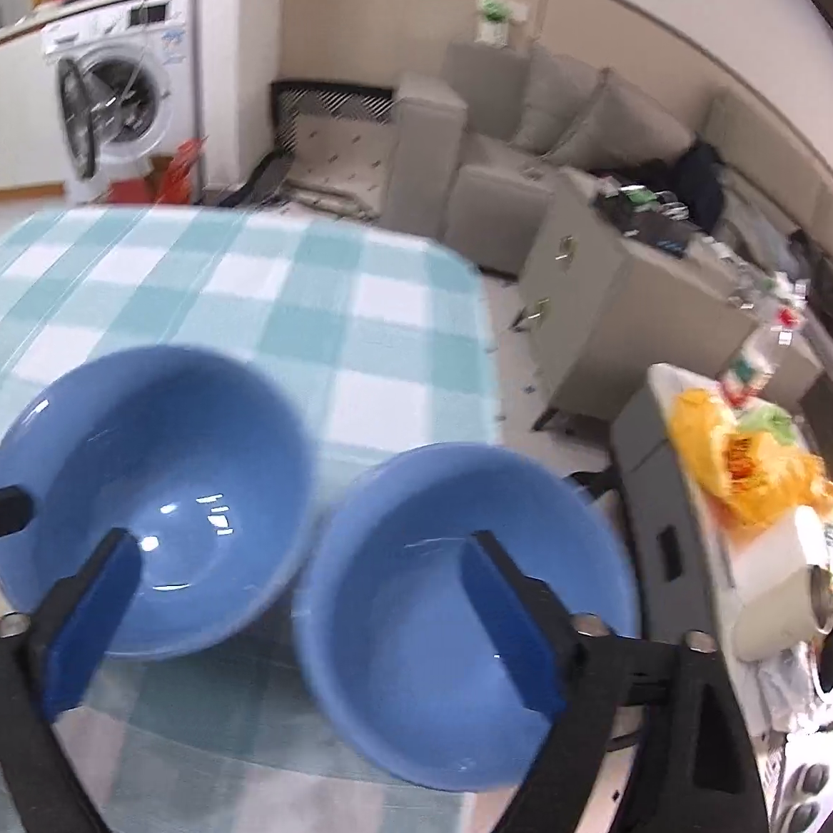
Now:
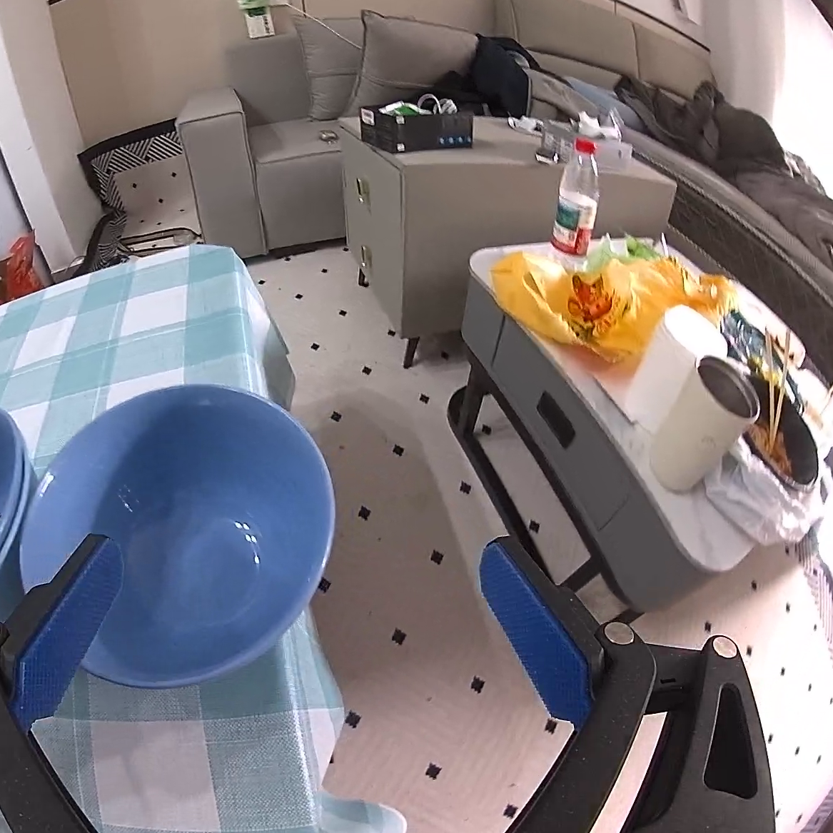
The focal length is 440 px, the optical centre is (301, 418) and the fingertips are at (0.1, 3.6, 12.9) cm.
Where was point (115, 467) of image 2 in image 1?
[396, 504]
